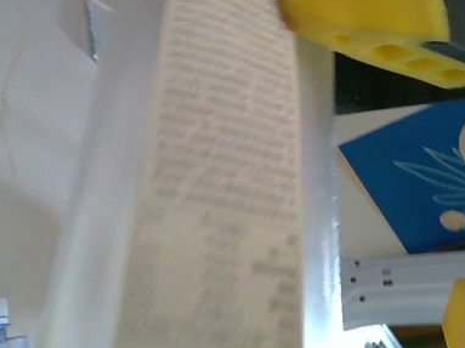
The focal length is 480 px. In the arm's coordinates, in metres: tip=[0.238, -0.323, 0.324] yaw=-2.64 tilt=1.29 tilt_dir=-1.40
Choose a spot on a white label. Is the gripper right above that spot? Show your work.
White label: at (226, 201)
Where the gripper would land: (204, 305)
Gap right in the image ≈ -0.009 m (measured in the arm's xy plane; from this camera angle, the point appears right of the landing spot)
Gap up in the image ≈ 0.014 m
Image right, in the arm's axes = (cos(yaw), sin(yaw)) = (cos(-2.64), sin(-2.64)) = (-0.877, -0.481)
Image up, in the arm's axes = (-sin(yaw), cos(yaw)) = (0.481, -0.877)
Move = gap right · image right + gap up · image up = -0.009 · (-0.877, -0.481) + 0.014 · (0.481, -0.877) = (0.015, -0.008) m
New position = tip + move = (0.238, -0.323) + (0.015, -0.008) = (0.253, -0.331) m
Distance to move = √(0.015² + (-0.008)²) = 0.017 m
Lined up (within 0.02 m)? 0.017 < 0.02, so yes
